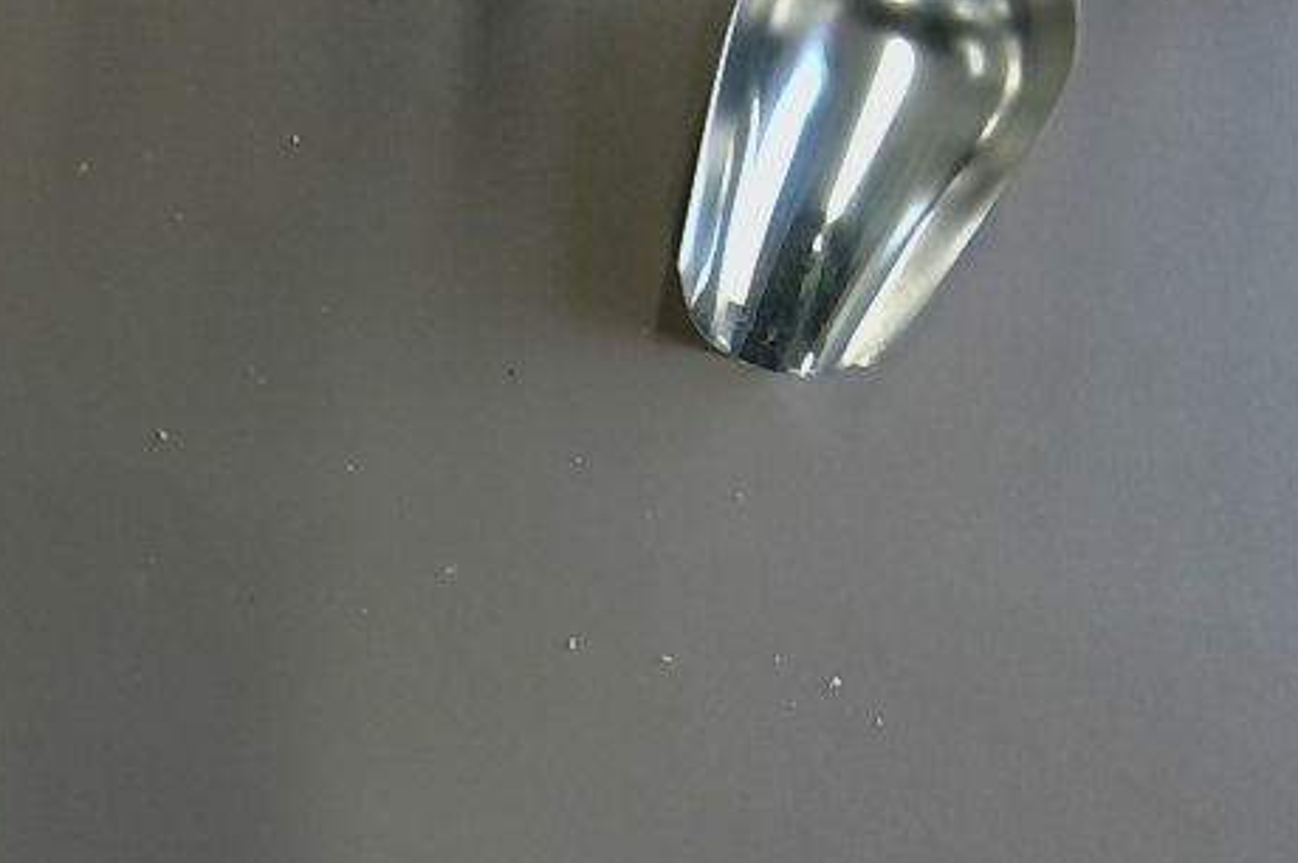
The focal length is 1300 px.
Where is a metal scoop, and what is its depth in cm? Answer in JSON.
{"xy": [898, 49], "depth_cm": 37.8}
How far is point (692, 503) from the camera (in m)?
0.396
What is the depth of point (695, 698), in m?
0.391
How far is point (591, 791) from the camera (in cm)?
38.8
